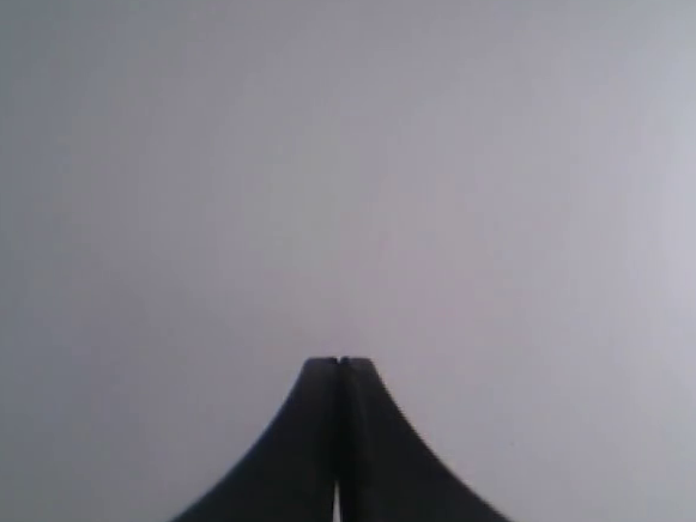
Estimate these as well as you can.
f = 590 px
lens-to-point at column 213, row 134 distance (cm): 37.3
the point at column 688, row 299 ↔ the point at column 446, row 150 distance (cm): 17.8
dist the point at column 691, row 5 to the point at column 561, row 127 (cm): 12.3
